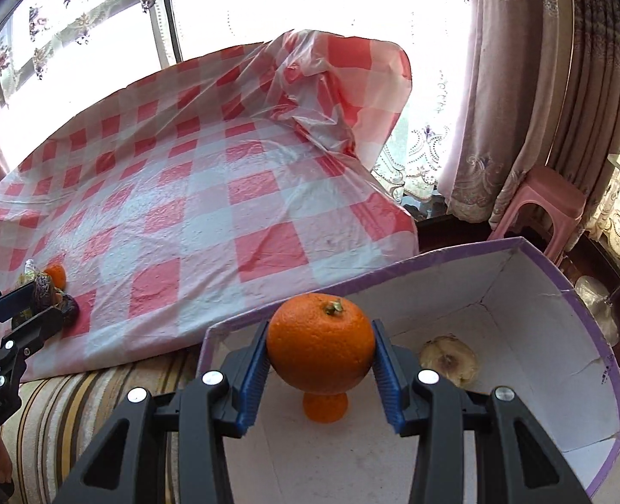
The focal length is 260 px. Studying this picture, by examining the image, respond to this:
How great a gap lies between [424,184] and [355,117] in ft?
2.883

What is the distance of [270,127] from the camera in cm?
42.7

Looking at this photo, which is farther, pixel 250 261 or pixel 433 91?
pixel 433 91

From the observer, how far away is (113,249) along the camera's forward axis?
0.254 m

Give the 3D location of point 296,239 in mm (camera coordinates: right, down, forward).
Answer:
(-11, -11, 227)

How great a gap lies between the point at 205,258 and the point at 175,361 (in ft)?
0.306

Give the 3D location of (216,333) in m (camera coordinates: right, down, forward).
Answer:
(-0.065, 0.056, 0.169)

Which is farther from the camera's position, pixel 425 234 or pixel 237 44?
pixel 425 234

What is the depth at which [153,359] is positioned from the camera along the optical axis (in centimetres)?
17.7

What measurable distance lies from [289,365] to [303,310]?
22mm

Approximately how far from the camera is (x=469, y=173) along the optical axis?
876mm

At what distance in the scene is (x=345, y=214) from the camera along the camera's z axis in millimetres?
244

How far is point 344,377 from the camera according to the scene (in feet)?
0.285

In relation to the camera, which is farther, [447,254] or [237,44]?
[237,44]

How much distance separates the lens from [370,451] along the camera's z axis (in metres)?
0.187

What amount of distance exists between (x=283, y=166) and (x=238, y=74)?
354 mm

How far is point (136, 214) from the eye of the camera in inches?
11.66

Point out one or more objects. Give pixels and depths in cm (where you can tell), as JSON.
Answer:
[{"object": "pale cut fruit", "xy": [449, 360], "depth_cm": 21.0}, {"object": "box", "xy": [537, 259], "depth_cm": 18.4}, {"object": "pink stool", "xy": [552, 185]}]
